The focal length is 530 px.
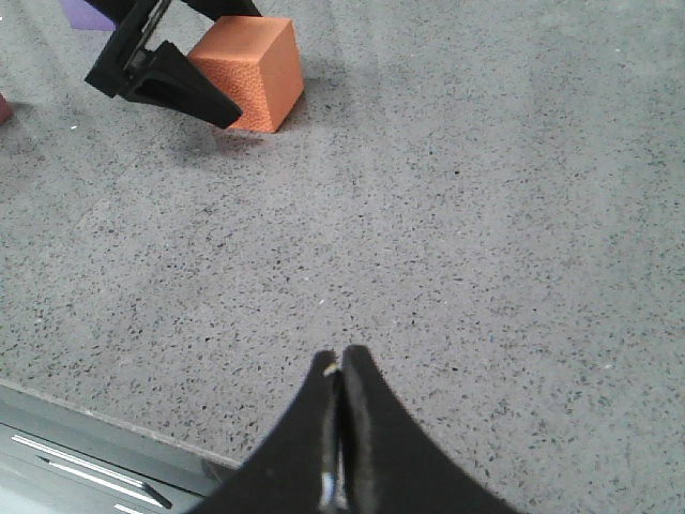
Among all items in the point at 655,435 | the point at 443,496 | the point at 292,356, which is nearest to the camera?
the point at 443,496

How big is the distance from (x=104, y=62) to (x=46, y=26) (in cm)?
33.0

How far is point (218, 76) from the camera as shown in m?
0.380

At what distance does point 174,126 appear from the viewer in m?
0.424

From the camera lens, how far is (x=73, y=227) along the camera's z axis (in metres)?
0.358

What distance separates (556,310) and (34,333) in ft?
0.939

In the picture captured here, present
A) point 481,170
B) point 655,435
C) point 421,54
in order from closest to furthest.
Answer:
point 655,435 → point 481,170 → point 421,54

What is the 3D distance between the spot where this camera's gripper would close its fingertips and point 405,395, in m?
0.144

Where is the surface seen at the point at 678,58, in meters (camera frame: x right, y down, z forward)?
(0.261, -0.143, 0.409)

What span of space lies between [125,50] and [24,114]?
7.49 inches

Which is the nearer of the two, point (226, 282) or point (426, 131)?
point (226, 282)

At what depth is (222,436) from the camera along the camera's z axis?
249mm

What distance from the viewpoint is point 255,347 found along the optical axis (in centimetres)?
27.9

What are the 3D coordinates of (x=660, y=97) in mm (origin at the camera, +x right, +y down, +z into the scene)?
(229, -104, 378)

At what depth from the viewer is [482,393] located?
0.248 meters

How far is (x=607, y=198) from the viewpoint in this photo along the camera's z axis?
320 millimetres

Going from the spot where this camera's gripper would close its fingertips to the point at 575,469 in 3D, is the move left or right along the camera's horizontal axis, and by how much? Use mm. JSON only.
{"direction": "right", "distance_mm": 95}

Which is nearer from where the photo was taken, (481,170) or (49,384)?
(49,384)

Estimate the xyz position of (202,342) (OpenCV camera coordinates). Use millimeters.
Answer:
(-73, 53, 285)

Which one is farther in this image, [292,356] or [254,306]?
[254,306]

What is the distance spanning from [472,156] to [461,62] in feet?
0.398

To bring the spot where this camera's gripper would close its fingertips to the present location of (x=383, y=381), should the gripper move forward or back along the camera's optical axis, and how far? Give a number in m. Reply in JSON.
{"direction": "back", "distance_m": 0.019}

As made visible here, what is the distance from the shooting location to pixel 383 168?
14.29 inches

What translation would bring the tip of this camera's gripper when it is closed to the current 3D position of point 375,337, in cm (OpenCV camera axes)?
(1.6, 1.7, 15.8)

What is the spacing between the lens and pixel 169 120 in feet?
1.412

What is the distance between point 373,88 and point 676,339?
28.0cm

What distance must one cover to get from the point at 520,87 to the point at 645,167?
4.55 inches
